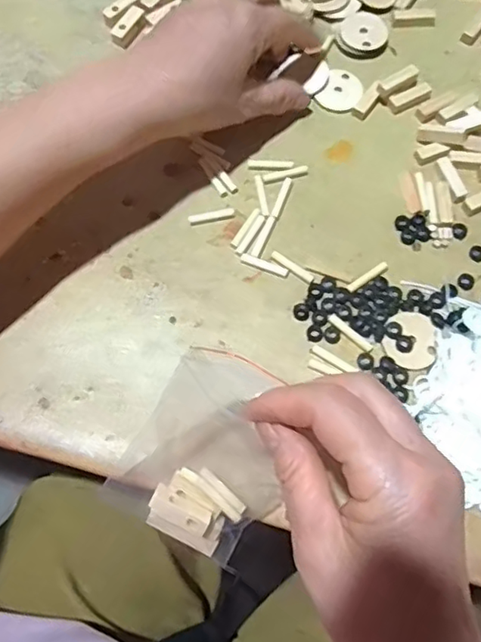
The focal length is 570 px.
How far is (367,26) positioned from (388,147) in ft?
0.323

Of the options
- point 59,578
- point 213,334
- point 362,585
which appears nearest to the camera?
point 362,585

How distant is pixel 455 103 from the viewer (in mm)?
388

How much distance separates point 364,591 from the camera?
20.1 cm

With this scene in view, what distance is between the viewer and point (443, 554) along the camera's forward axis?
201 millimetres

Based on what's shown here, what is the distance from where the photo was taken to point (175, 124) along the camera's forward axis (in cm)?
32.2

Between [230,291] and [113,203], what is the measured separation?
99mm

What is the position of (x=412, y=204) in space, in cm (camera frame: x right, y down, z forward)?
(11.1, -7.6, 36.7)

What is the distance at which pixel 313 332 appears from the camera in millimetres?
341

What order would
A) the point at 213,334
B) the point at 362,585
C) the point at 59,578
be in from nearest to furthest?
1. the point at 362,585
2. the point at 213,334
3. the point at 59,578

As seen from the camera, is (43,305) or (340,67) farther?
(340,67)

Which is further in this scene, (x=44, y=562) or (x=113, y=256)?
(x=44, y=562)

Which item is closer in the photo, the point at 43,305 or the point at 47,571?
the point at 43,305

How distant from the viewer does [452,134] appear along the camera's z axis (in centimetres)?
37.3

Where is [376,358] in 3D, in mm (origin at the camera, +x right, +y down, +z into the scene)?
(79, 22, 334)

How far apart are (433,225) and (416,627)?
24.0 centimetres

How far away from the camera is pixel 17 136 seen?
0.288 m

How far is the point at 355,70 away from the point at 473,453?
27.1 centimetres

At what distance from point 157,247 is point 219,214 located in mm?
45

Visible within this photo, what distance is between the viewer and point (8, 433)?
1.054 feet

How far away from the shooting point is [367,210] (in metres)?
0.368

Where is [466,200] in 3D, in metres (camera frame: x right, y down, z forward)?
(0.145, -0.078, 0.365)

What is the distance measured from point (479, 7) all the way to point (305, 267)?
24.5 centimetres
